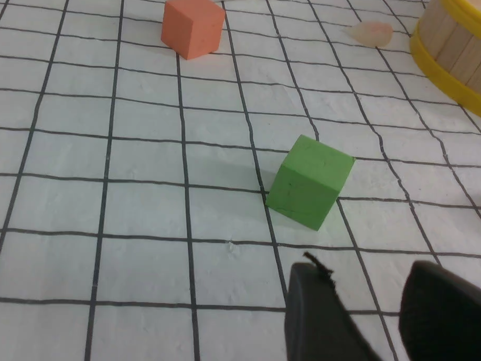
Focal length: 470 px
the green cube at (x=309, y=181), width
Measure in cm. 3.6 cm wide.
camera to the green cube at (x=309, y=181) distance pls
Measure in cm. Around 26.5 cm.
